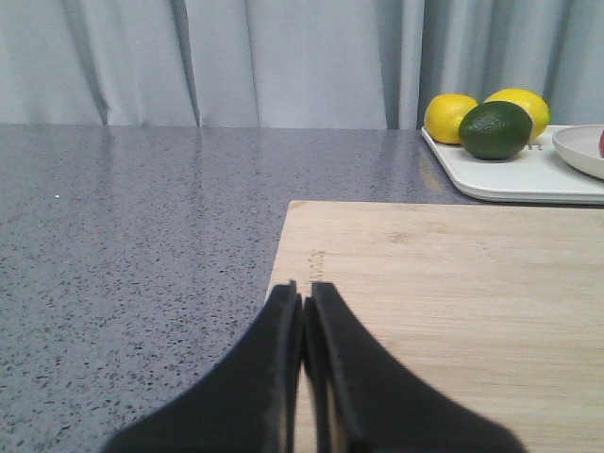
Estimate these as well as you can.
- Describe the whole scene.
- A pale wooden board lies on a speckled dark grey countertop, with the dark gripper reaching in from the bottom of the view. At the back right, yellow and dark green rounded items sit on a white board or tray, next to a white dish that is partly out of view. A light grey, curtain-like backdrop hangs behind the counter.
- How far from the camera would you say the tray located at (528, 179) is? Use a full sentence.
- From where the picture was taken, the tray located at (528, 179) is about 0.464 meters away.
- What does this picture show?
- It shows a robot gripper's view of a countertop with a wooden board in front and some fruit-like items at the back right.
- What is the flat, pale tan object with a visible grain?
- It is a wooden board, which looks like a cutting board.
